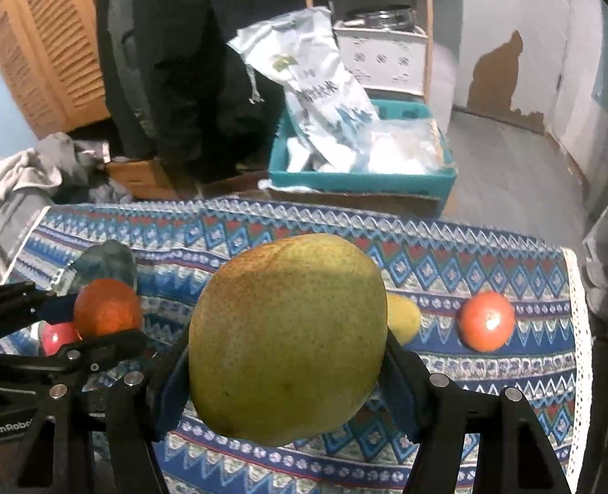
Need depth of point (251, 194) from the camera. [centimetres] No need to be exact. Roughly 79 centimetres.
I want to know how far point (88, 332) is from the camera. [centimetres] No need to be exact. Close to 12 centimetres.
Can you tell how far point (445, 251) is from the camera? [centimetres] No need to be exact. Around 33 centimetres.
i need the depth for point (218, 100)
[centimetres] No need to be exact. Around 57 centimetres.
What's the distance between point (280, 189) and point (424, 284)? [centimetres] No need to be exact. roughly 31 centimetres
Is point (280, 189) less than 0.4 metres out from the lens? No.
